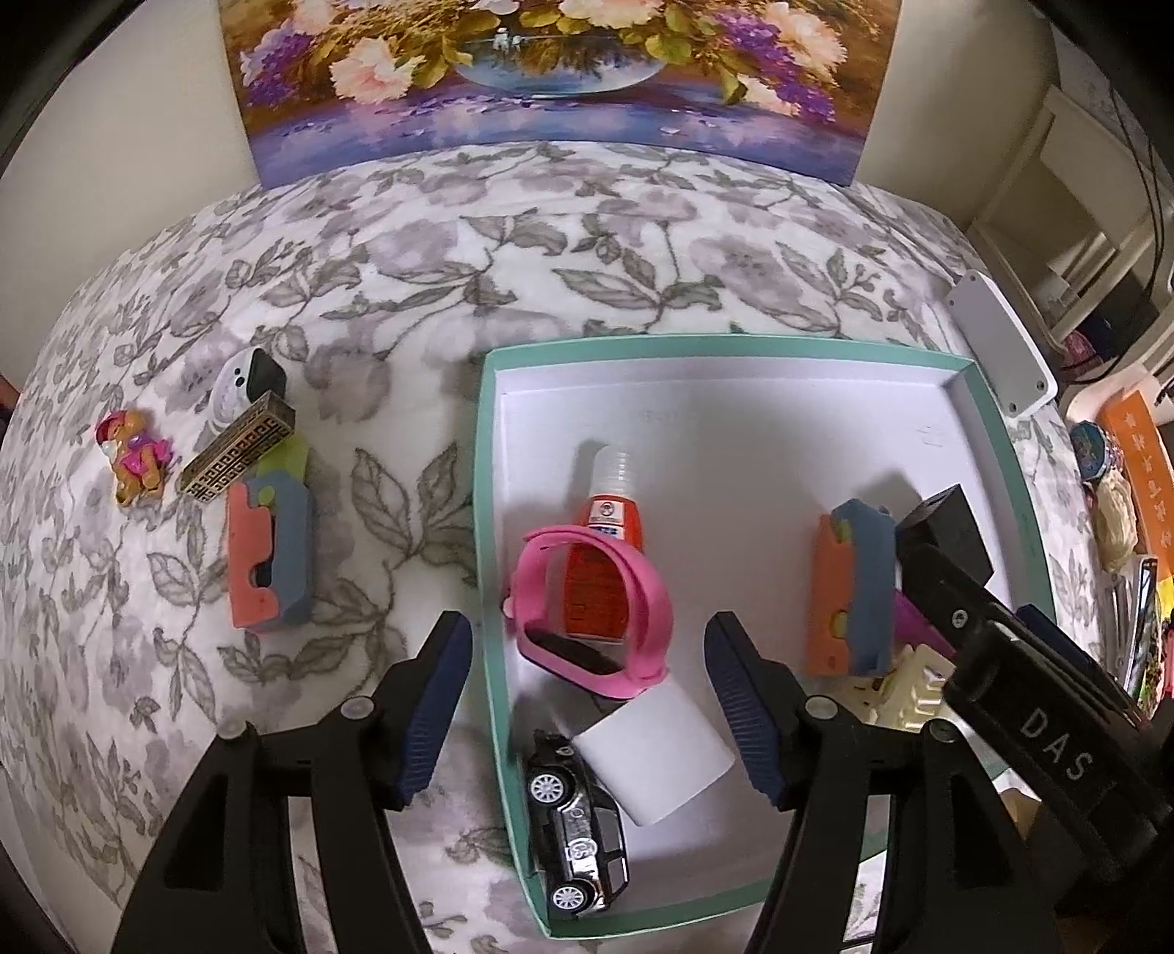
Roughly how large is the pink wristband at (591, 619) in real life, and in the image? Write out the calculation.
True size: about 4.8 cm
Edge pixels: (571, 682), (617, 539)
Apparent size = sqrt((617 - 571)^2 + (682 - 539)^2) = 150 px
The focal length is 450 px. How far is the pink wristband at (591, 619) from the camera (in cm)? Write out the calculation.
Distance from the camera = focal length * true size / apparent size = 450 * 4.8 / 150 = 14.4 cm
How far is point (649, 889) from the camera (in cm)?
13.1
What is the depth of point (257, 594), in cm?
14.8
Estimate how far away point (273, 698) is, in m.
0.15
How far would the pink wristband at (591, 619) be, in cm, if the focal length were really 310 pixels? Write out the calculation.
Distance from the camera = focal length * true size / apparent size = 310 * 4.8 / 150 = 9.9 cm
